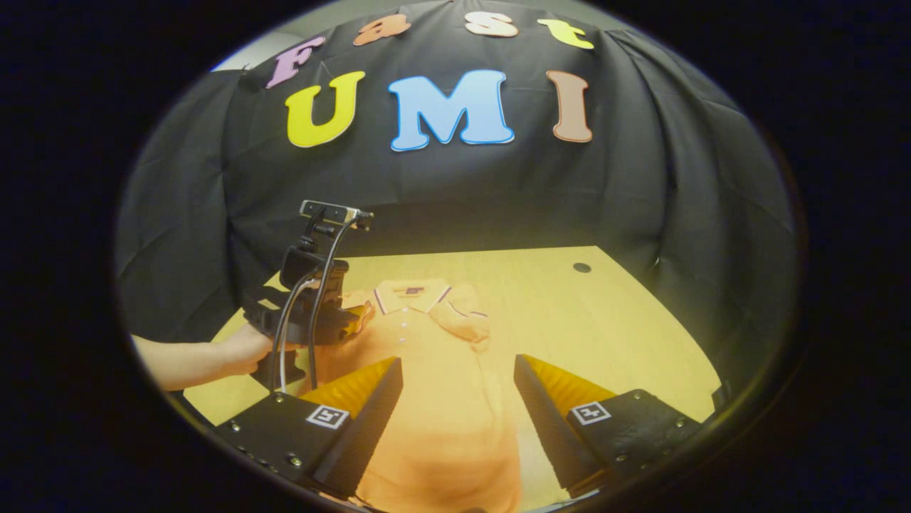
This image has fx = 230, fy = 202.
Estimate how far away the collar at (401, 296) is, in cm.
51.0
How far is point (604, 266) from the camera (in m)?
0.555
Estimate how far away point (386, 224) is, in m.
0.665
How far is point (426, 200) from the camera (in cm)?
63.1
